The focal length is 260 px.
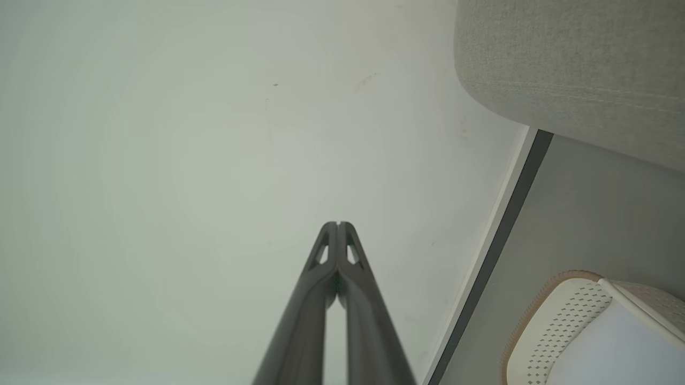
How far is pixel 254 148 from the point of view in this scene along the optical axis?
1.780 feet

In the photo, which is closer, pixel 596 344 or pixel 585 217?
pixel 596 344

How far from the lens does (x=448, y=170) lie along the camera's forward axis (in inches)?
22.94

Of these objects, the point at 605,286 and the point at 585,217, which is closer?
the point at 605,286

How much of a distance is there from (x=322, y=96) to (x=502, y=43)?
330mm

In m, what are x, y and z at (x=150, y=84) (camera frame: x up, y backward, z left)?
(0.242, -0.476, 0.360)

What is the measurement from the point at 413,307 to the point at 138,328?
0.815m

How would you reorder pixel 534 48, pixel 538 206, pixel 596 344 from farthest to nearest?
pixel 538 206, pixel 596 344, pixel 534 48

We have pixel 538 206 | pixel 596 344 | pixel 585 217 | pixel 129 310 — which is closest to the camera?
pixel 596 344

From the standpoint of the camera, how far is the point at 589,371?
1.275 feet

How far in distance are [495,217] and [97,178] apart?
91.7 cm

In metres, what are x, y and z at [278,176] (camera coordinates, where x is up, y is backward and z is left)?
(0.081, -0.571, 0.139)

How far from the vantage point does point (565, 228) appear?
1.716 ft

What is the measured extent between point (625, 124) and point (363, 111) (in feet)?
1.344

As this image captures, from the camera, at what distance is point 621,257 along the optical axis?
1.352 feet

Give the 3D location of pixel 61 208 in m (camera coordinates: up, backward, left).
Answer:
(0.011, -0.566, 0.643)

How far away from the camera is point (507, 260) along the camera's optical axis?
68.3 centimetres

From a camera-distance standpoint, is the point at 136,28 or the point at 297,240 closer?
the point at 136,28

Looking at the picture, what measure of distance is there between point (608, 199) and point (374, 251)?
1.535 ft

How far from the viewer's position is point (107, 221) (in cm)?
59.0

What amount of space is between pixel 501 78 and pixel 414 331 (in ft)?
2.441

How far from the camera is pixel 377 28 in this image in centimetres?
45.9

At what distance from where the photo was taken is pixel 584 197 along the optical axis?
1.595ft
